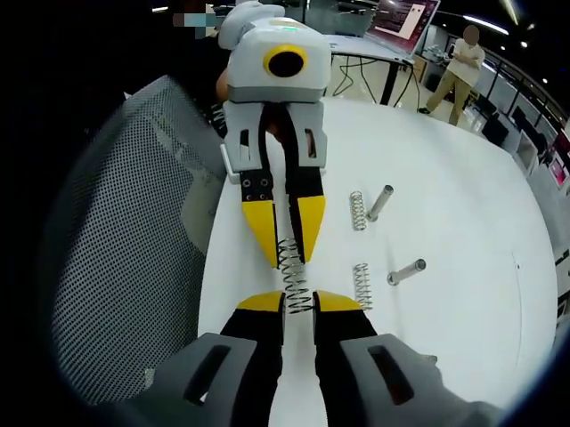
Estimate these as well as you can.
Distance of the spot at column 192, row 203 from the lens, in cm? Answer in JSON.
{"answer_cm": 22.8}
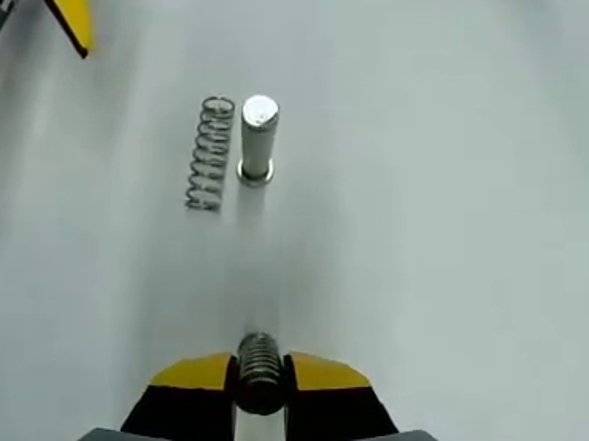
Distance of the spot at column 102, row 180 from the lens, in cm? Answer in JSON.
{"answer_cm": 14.3}
